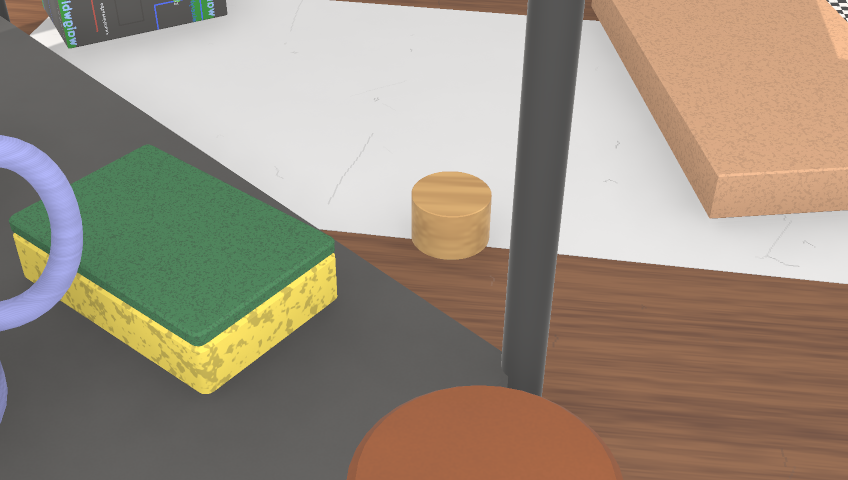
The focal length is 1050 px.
Estimate depth: point (x=375, y=406). Tell me briefly. I'd estimate 0.352m.
depth of the sponge at pixel (x=185, y=265)
Tell me briefly. 0.365m or so.
please estimate depth for the cylinder at pixel (x=450, y=215)
Tell me briefly. Approximately 0.428m.
What's the distance from my viewpoint to point (x=380, y=346)? Tell me briefly. It's 0.375m away.
is point (x=170, y=199) closer than 0.5m to the camera
(yes/no) yes
Please give distance of the sponge at pixel (x=185, y=265) from the cylinder at pixel (x=450, y=215). Tell me briefly. My estimate is 0.115m.
